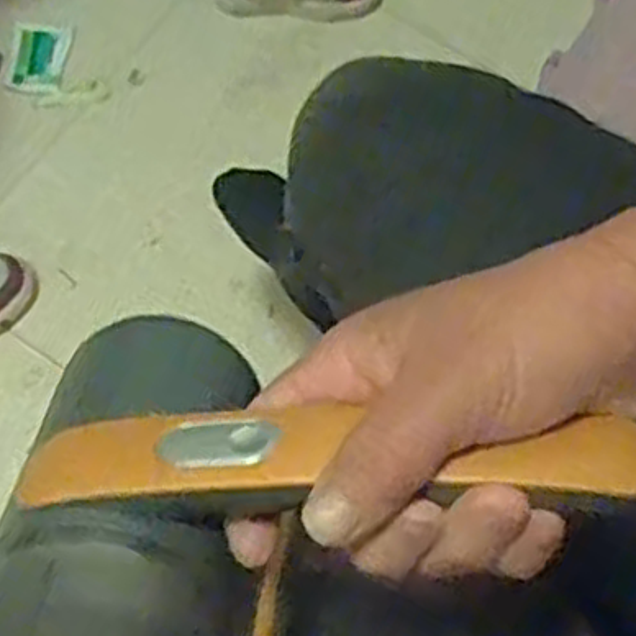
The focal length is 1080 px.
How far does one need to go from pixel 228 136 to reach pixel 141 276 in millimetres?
218

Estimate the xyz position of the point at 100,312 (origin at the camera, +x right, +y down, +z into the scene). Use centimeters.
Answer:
(-24.6, -0.7, 121.0)

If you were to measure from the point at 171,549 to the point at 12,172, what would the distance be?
106.5 centimetres

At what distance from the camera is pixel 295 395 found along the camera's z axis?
29.8 centimetres

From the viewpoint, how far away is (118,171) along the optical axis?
1.297 m

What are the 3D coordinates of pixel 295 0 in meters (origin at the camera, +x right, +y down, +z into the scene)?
(-0.029, -0.403, 1.384)

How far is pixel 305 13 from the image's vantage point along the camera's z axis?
139.4 centimetres

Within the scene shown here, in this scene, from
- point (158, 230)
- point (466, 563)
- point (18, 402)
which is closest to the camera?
point (466, 563)

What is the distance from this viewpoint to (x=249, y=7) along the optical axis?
137.4 cm

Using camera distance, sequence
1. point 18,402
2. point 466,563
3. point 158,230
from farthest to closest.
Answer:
point 158,230 → point 18,402 → point 466,563

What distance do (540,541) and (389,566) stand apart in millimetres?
38

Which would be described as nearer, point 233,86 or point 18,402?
point 18,402

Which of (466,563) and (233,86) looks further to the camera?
(233,86)

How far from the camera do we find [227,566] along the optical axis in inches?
11.36

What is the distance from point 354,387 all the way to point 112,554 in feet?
0.255

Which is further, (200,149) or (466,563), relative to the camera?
(200,149)

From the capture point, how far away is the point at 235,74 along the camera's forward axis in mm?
1362

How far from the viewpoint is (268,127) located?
1360 millimetres

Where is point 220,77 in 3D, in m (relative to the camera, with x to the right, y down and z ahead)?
(-0.123, -0.301, 1.357)

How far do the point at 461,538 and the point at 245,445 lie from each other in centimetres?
6.2

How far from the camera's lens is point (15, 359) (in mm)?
1172

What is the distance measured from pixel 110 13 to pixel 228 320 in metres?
0.440

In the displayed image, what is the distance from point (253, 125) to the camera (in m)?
1.358
